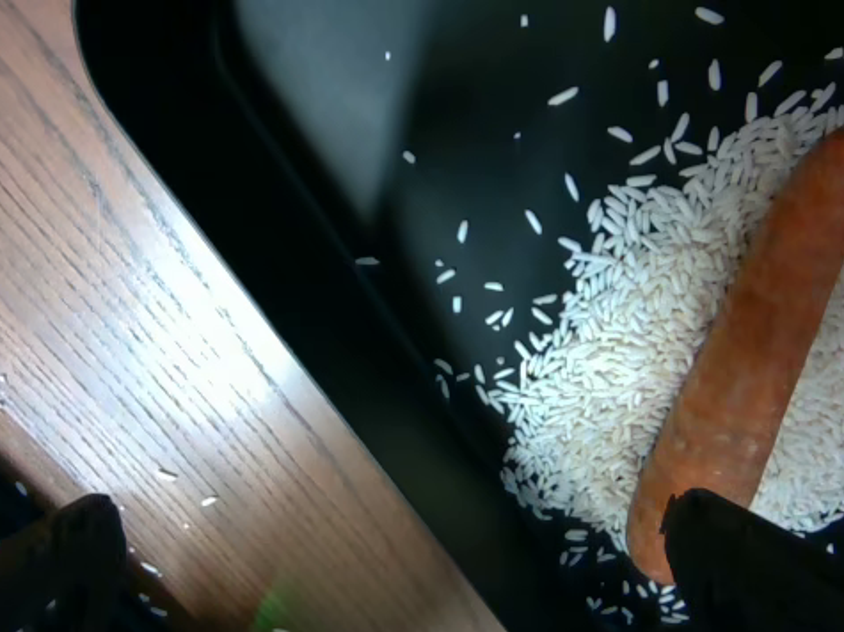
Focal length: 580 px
Which edge of the carrot at (727, 414), left or right as the camera sees it, should a person grab to hold it at the end farthest from the gripper? -> Right.
Which side of the carrot at (727, 414) do I nudge, right or left, so it ends up closer to the middle of the image? -> Right.
